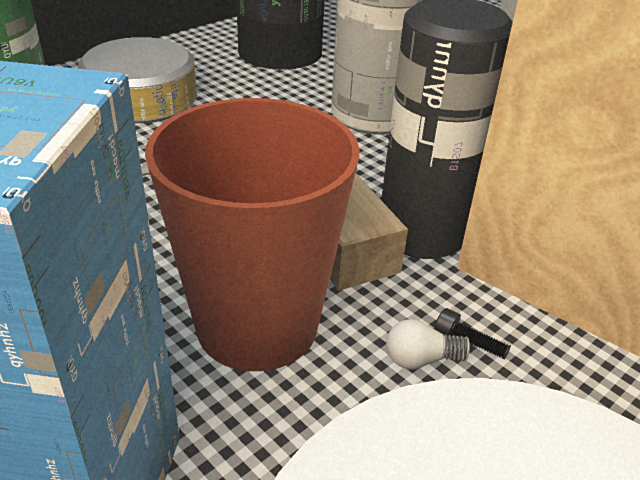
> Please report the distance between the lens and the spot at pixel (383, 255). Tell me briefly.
Around 355 mm.
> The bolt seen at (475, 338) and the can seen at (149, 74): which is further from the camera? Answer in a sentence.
It's the can.
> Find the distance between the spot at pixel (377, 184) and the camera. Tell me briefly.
About 441 mm from the camera.
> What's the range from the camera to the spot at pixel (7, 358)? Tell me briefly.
Approximately 157 mm.
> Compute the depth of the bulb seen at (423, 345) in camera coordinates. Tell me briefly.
303 mm or so.
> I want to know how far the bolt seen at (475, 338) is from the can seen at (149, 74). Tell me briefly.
Straight line: 300 mm.
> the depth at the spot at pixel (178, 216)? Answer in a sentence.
The depth is 254 mm.
